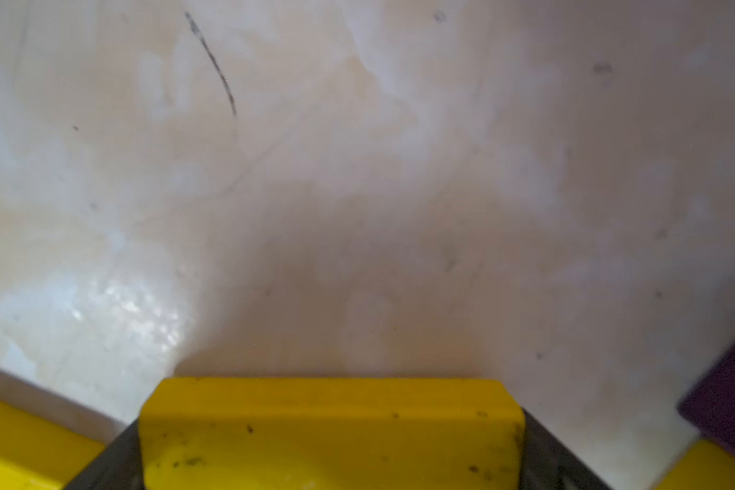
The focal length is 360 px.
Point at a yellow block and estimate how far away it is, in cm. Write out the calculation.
Position in the image: (258, 449)
Endpoints: (142, 449), (520, 450)
Apparent size = sqrt((520 - 142)^2 + (450 - 449)^2) = 378 px
Actual size: about 8.9 cm
Distance from the camera = focal length * actual size / apparent size = 360 * 8.9 / 378 = 8.5 cm
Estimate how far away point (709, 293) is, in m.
0.10
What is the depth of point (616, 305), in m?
0.10
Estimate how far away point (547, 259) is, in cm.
9.7
